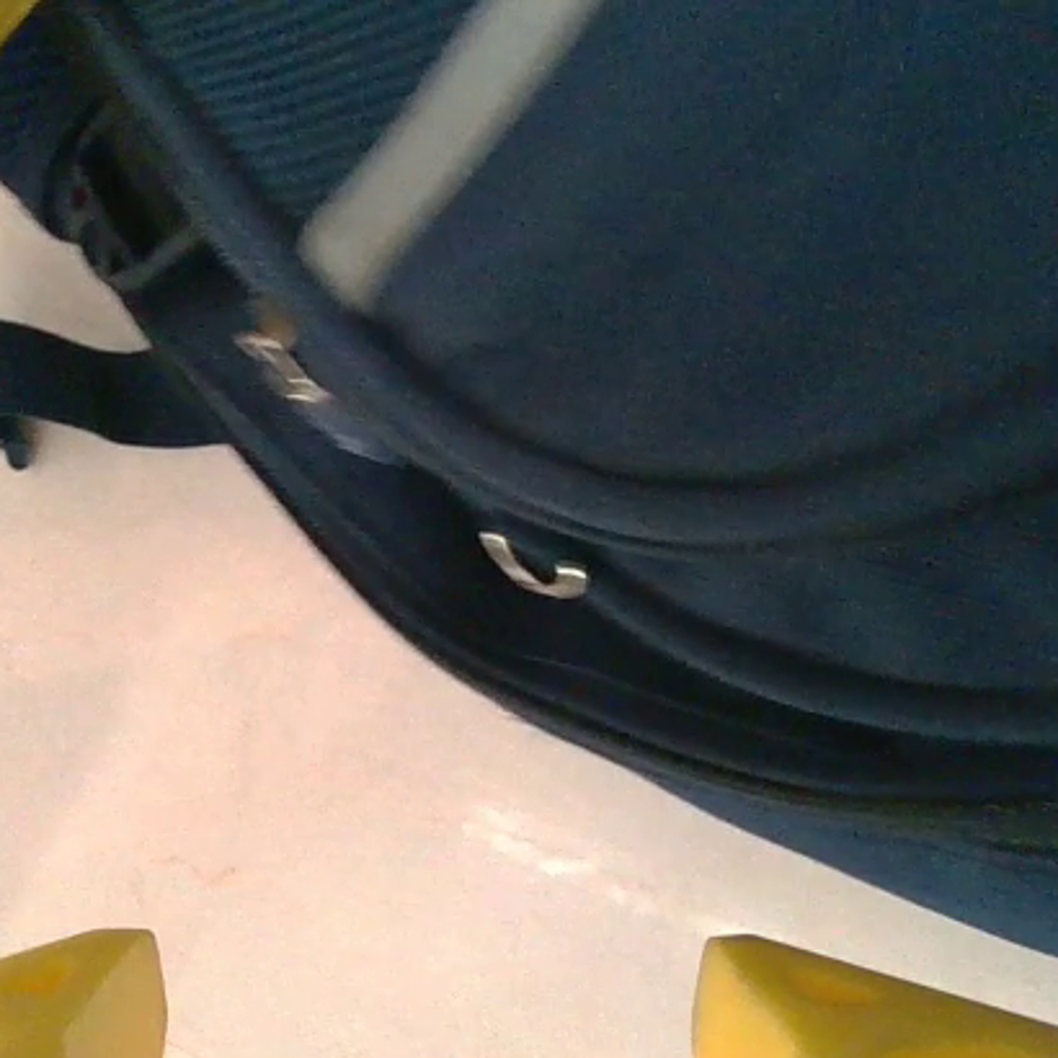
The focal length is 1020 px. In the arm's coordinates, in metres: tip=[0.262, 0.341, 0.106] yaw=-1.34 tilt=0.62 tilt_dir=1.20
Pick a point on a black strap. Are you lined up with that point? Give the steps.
Black strap: at (32, 388)
Spot straight below the gripper: (705, 758)
Error right in the image ≈ -0.148 m
Error up in the image ≈ 0.067 m
Image right, in the arm's axes = (cos(yaw), sin(yaw)) = (cos(-1.34), sin(-1.34)) = (0.229, -0.973)
Image up, in the arm's axes = (-sin(yaw), cos(yaw)) = (0.973, 0.229)
Move = error right · image right + error up · image up = -0.148 · (0.229, -0.973) + 0.067 · (0.973, 0.229) = (0.031, 0.159) m
New position = tip + move = (0.262, 0.341) + (0.031, 0.159) = (0.293, 0.500) m
Length of the move = √(0.031² + 0.159²) = 0.162 m
Lined up (within 0.02 m)? 0.162 ≥ 0.02, so no
